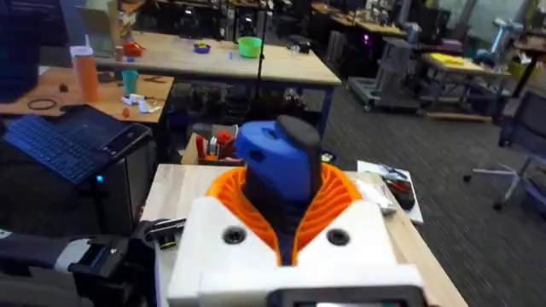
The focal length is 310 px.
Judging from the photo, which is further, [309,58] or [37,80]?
[309,58]

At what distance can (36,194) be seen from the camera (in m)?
2.04

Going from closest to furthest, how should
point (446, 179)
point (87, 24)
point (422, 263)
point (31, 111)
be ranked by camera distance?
point (422, 263), point (31, 111), point (87, 24), point (446, 179)

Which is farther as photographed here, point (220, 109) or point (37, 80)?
point (220, 109)

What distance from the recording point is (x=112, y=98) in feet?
5.31

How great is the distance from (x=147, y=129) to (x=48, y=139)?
31.7 cm

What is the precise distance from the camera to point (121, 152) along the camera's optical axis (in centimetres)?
105.6

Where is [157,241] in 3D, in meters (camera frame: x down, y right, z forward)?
(0.120, -0.155, 0.405)

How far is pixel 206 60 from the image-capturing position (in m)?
2.44

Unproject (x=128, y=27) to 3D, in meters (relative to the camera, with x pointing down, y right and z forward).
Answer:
(-1.013, -1.233, 2.591)

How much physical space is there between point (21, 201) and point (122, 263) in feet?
6.71

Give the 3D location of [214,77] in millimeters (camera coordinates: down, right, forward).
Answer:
(-520, -448, 2248)

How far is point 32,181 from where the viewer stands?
2147 millimetres

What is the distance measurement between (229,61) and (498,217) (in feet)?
8.19

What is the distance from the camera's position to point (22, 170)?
7.297 feet

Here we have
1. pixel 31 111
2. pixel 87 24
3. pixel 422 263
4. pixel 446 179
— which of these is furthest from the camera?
pixel 446 179

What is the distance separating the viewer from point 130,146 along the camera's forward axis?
107.9cm

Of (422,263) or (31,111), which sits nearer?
(422,263)

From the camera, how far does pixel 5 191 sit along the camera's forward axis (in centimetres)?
203.5

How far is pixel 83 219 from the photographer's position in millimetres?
1913

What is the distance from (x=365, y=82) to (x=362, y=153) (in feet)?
6.12

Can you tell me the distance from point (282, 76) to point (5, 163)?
213.2 centimetres

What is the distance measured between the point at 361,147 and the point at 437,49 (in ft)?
7.93
